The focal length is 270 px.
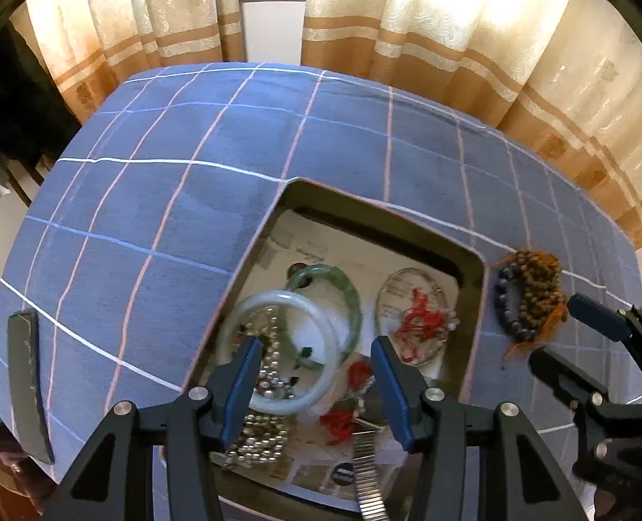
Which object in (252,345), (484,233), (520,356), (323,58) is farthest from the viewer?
(323,58)

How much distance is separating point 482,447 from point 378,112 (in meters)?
0.31

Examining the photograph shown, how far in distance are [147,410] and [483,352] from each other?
0.743ft

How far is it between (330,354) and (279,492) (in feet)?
0.36

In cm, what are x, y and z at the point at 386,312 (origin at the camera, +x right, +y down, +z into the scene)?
(4.7, 3.7, 18.5)

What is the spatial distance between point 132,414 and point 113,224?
20.2 cm

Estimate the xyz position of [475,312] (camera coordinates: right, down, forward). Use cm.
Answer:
(10.2, 3.3, 15.2)

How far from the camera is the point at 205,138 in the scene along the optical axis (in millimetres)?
231

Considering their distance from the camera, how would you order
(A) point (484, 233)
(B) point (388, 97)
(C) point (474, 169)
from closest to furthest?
1. (A) point (484, 233)
2. (C) point (474, 169)
3. (B) point (388, 97)

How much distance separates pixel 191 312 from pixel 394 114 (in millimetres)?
290

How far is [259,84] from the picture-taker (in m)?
0.27

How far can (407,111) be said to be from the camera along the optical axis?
274 millimetres

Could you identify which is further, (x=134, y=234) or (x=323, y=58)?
(x=323, y=58)

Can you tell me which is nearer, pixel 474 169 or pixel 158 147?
pixel 158 147

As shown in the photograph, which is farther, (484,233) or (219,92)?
(219,92)

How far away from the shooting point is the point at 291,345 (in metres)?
0.17

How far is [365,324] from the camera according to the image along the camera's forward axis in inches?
7.12

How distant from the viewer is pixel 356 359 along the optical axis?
0.17 meters

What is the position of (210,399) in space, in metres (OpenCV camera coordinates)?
(-0.034, 0.043, 0.070)

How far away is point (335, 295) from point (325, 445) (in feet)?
0.35

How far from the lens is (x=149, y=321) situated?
16.3 centimetres

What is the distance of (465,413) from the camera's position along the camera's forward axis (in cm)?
6.7

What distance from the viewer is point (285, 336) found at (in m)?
0.16
